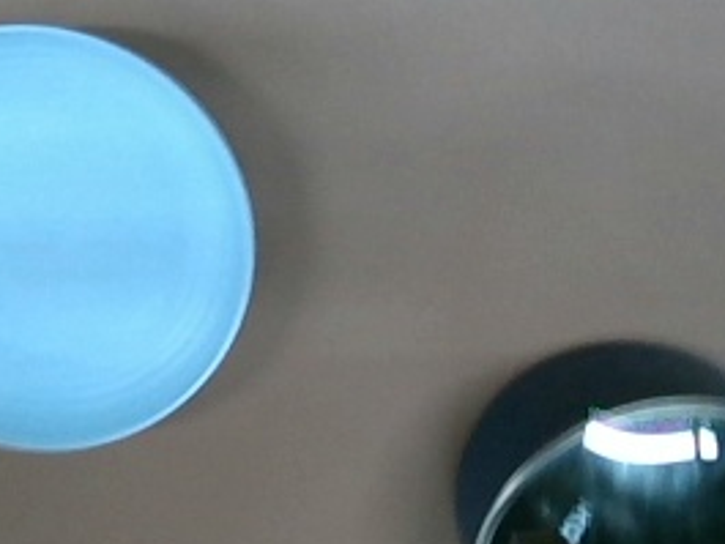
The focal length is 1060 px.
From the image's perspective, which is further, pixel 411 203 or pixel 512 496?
pixel 411 203

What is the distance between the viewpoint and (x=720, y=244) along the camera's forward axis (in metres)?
0.490

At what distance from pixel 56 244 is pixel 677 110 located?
11.18 inches

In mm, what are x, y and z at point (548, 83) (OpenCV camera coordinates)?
(81, -83, 467)

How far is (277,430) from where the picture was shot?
510 millimetres

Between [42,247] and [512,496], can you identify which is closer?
[512,496]

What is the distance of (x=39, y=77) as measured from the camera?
0.449 metres

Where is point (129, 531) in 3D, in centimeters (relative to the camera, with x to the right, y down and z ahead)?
(-11.4, 12.6, 52.1)

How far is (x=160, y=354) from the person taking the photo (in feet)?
1.600

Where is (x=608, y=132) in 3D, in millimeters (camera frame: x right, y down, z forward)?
(108, -62, 474)

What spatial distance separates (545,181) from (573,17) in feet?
0.240

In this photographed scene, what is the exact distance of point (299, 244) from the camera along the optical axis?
485 millimetres

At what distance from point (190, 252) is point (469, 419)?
6.00 inches

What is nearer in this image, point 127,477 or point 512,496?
point 512,496

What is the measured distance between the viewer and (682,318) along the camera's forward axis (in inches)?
19.65

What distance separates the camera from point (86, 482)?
515 mm

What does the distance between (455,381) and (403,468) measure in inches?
1.96

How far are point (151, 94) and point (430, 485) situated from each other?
226mm

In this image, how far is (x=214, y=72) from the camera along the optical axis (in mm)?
461

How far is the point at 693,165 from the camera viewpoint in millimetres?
479

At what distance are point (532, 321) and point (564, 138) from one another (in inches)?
3.37
